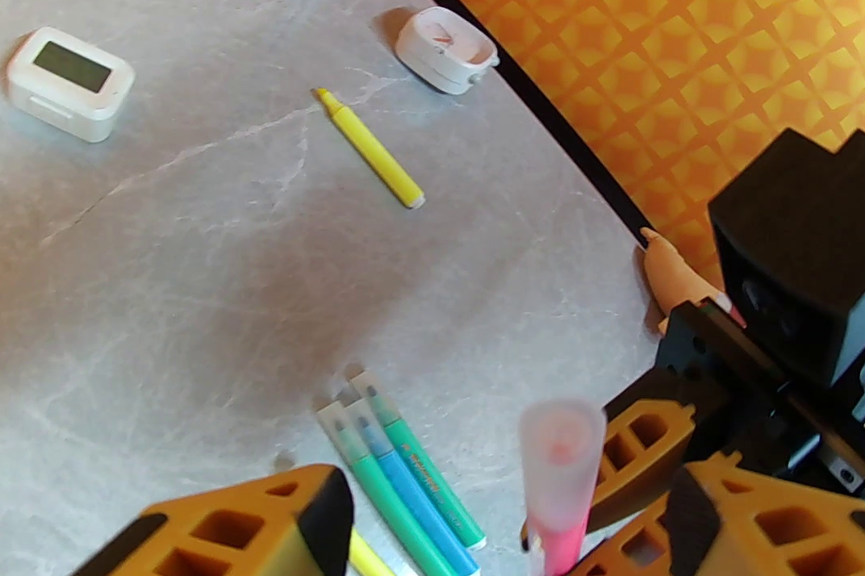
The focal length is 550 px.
### Determine the left-right offset of the green pen at x=419, y=465 from the fingertips. No need to be exact.
left 3 centimeters

### Along the approach axis only, how far from the fingertips to the green pen at x=419, y=465? No need to be exact.
13 centimeters

